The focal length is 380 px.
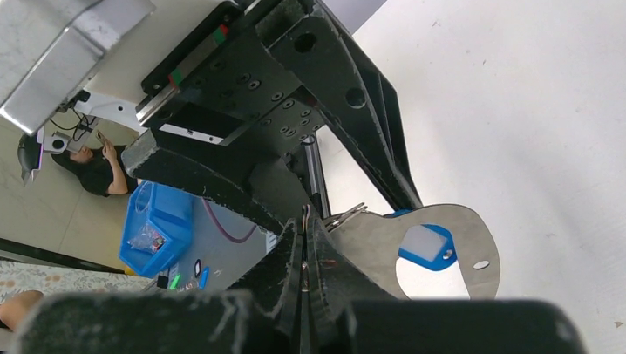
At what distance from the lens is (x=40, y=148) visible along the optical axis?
28.00 inches

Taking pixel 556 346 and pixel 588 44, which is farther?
pixel 588 44

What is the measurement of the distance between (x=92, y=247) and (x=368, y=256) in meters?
2.789

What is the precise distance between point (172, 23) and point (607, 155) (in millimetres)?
346

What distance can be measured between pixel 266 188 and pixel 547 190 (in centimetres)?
27.5

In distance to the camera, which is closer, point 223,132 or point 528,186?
point 223,132

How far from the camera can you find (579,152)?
0.329 metres

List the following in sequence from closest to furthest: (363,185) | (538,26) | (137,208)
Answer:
(538,26), (363,185), (137,208)

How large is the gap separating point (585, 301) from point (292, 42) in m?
0.297

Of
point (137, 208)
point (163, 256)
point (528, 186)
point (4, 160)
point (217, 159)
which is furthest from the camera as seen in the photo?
point (4, 160)

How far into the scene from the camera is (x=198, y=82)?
0.139m

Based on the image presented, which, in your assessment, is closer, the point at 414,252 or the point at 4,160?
the point at 414,252

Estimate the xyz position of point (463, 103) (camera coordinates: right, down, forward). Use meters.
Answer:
(0.178, -0.087, 0.447)

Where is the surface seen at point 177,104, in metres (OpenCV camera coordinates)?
(-0.053, -0.028, 0.146)

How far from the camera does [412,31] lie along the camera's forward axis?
579 mm

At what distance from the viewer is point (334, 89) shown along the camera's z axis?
0.464 feet

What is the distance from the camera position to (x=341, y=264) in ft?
0.313

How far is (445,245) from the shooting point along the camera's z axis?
0.178 m

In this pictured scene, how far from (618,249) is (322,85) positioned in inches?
10.99

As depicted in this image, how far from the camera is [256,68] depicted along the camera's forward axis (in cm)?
14.5

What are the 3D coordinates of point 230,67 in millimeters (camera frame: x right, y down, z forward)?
(-31, -41, 139)

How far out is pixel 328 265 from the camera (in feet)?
0.311

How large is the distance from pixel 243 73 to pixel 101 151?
2.979 m
